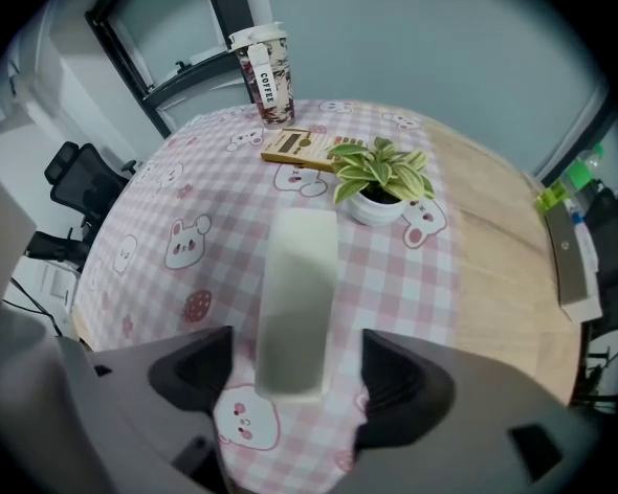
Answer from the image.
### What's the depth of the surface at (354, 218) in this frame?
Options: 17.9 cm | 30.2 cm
17.9 cm

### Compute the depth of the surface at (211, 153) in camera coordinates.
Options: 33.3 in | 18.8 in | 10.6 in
10.6 in

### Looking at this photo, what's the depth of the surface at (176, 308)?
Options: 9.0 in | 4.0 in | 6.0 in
6.0 in

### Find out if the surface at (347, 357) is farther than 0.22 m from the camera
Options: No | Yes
No

